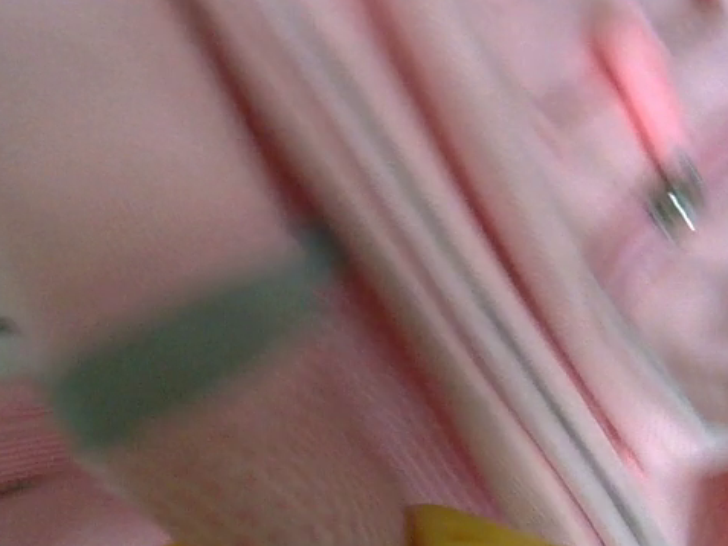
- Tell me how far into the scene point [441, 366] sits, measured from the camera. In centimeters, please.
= 15.3
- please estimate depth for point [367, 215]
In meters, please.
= 0.148
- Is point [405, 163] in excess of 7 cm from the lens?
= yes
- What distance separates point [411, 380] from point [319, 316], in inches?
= 1.2
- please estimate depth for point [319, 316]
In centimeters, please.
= 14.1
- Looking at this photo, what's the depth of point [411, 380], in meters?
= 0.152
